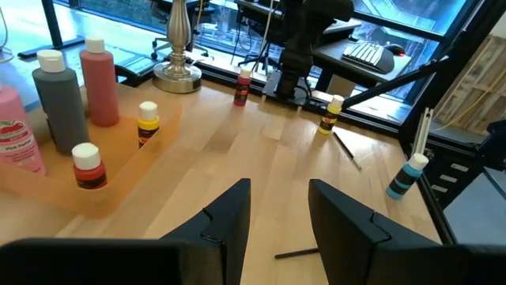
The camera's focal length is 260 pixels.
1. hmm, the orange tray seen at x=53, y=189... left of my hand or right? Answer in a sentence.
The side of the gripper that the orange tray seen at x=53, y=189 is on is the left.
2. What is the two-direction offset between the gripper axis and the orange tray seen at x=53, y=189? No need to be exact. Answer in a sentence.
To line the gripper up with the orange tray seen at x=53, y=189 in its own frame, it should move 26 centimeters to the left and 10 centimeters down.
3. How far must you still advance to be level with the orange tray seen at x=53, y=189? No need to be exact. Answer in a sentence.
Along the gripper's pointing direction, the orange tray seen at x=53, y=189 lies ahead of the fingertips by 18 centimeters.
